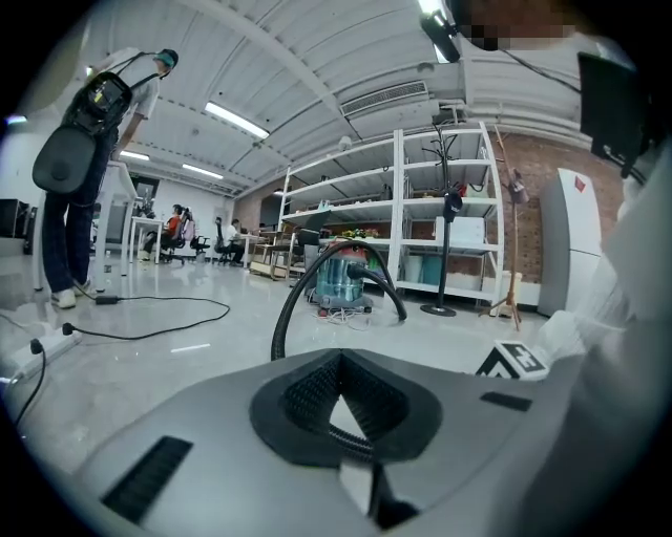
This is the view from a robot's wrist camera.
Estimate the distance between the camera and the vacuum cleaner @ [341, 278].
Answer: about 0.89 m
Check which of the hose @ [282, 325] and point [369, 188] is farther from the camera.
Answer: point [369, 188]
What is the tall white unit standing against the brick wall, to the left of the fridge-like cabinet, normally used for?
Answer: Storing things on shelves
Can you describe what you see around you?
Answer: You are in a large, bright indoor workspace with a white ceiling, strip lights and a brick wall. A machine with a black hose sits on the floor in front of white shelves, and cables run across the floor on the left. A person wearing a dark backpack stands at the left, and other people are seated further back.
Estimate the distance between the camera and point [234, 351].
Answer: about 0.39 m
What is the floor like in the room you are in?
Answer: The floor is pale, smooth and shiny, reflecting some of the light.
